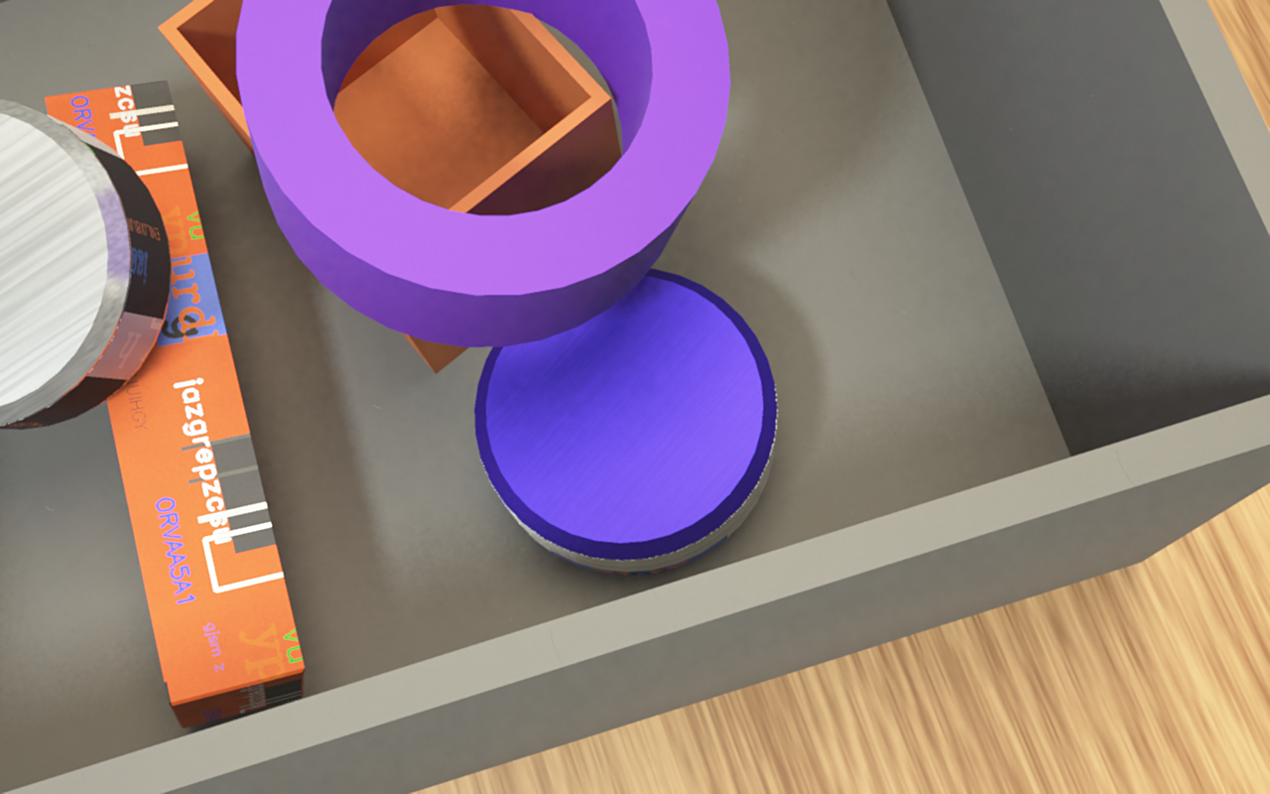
What's the depth to the can located at column 632, row 429?
398 millimetres
Is the distance from the camera to the box located at column 192, row 452 greater than the distance to pixel column 1247, row 429? True or false?
True
What's the distance to pixel column 625, row 610 from the camera position?
253 millimetres
Tell which is farther away: pixel column 518, row 12 or pixel column 1212, row 405.
Pixel column 518, row 12
Please report the distance between the lens and pixel column 565, row 272.
324 millimetres
So how far away from us is pixel column 106, row 6 in this picture?
488 millimetres
